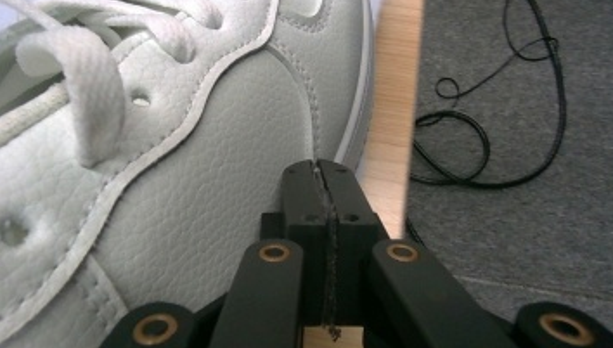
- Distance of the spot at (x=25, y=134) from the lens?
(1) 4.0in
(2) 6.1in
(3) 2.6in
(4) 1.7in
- 3
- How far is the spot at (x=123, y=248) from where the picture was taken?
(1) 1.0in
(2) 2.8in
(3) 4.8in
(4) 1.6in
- 2
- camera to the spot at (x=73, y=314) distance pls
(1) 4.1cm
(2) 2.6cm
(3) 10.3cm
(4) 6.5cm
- 4
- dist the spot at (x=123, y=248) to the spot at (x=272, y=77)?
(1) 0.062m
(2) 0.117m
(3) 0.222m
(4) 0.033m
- 1
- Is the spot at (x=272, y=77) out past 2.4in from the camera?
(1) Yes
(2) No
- 1
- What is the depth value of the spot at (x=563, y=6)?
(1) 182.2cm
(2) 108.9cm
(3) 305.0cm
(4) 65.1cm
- 2
